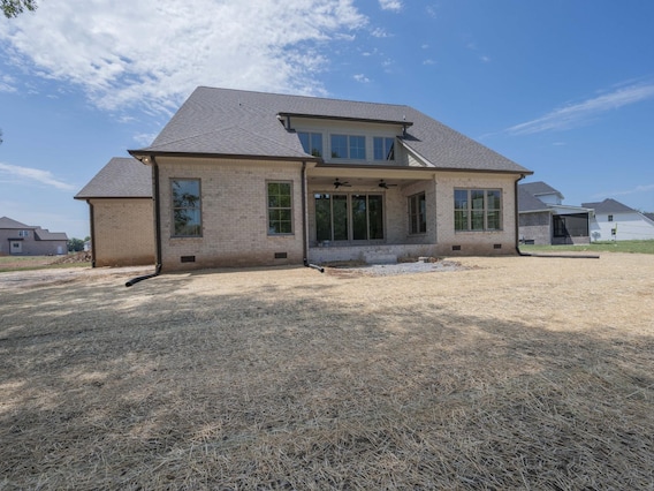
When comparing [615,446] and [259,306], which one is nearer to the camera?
[615,446]

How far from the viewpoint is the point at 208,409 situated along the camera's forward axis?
199cm

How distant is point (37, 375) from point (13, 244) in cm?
7737

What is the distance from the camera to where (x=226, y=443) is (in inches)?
65.2

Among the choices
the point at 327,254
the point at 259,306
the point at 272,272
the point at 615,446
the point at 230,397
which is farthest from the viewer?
the point at 327,254

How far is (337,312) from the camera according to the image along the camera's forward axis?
4335mm

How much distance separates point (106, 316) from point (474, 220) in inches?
516

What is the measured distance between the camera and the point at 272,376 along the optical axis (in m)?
2.42

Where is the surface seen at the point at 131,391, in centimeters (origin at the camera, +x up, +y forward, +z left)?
(-101, 227, 136)

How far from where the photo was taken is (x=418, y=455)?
152 centimetres

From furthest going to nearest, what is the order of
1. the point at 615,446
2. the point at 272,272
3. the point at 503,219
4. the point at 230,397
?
the point at 503,219 → the point at 272,272 → the point at 230,397 → the point at 615,446

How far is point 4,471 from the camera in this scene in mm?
1513

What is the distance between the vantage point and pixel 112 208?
13686 millimetres

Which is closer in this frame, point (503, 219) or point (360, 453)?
point (360, 453)

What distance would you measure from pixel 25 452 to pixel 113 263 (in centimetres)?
1436

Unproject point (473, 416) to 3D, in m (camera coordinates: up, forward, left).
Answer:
(-0.97, 1.83, -0.84)

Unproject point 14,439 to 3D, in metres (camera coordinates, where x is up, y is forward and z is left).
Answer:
(-1.04, 1.76, 1.68)

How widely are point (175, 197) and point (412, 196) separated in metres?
9.86

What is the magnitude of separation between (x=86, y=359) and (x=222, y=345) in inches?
45.8

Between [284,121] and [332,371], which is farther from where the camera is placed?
[284,121]

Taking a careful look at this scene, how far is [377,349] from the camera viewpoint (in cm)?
291

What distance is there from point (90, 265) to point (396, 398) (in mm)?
18252

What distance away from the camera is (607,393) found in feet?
6.72
